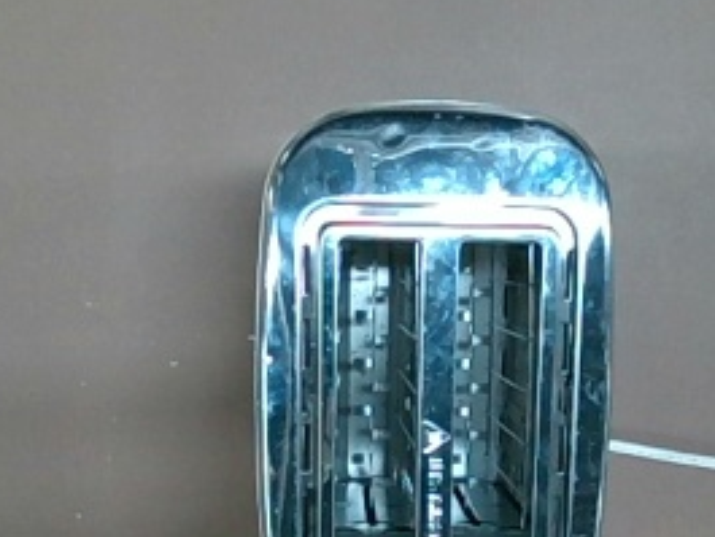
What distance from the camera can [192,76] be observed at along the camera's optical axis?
62.5 cm

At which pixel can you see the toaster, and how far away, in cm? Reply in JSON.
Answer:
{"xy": [433, 416], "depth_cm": 44.5}

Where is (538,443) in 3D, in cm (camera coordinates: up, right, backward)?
(-7.8, 8.0, -45.3)

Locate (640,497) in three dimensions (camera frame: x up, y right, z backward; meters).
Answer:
(-0.143, 0.177, -0.632)

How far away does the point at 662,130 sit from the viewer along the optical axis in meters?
0.630

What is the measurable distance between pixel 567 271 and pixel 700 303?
219mm

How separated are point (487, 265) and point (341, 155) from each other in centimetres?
8.3

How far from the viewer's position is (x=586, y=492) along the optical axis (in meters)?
0.451

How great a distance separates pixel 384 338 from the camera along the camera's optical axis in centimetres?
50.4

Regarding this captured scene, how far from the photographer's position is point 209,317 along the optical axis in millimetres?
626

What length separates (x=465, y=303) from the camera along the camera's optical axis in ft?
1.565

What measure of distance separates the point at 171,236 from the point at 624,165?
0.271 meters

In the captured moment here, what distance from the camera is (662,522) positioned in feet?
2.075

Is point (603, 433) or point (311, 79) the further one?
point (311, 79)

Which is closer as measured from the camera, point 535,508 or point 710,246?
point 535,508

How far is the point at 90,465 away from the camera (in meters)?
0.625

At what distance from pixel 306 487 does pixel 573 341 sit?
132mm
